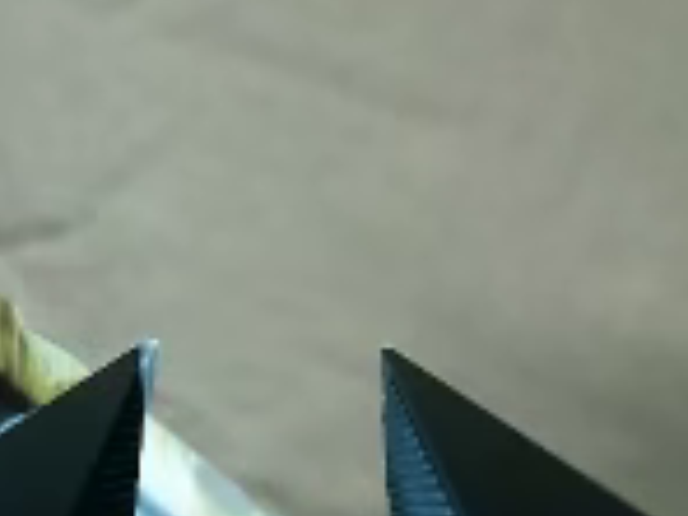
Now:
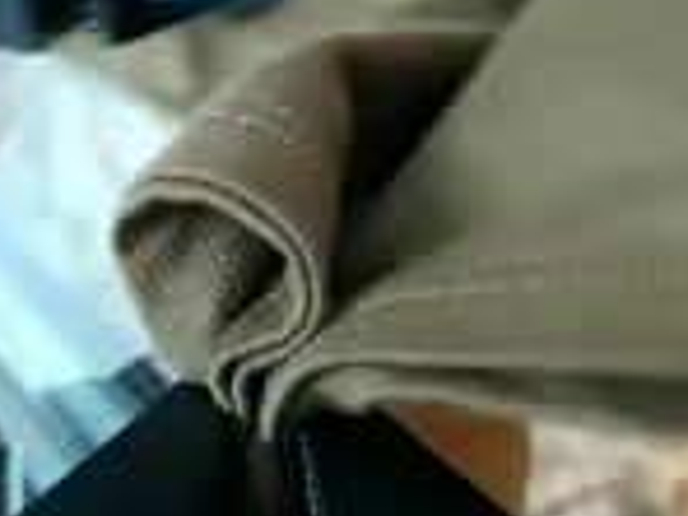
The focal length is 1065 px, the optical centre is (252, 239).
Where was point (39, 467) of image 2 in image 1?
out of view
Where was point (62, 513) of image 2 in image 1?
on the gripper
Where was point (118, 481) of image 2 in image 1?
on the gripper
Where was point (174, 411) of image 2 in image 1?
on the gripper
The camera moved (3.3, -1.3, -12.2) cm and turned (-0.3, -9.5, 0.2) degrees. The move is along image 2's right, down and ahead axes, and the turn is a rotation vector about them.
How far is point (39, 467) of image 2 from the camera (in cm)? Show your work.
Same point in image 1: out of view, so can't triangulate
Depth ≈ 89.0 cm
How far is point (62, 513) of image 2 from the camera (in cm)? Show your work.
Same point in image 1: it moves with the camera, so can't triangulate
Depth ≈ 13.2 cm
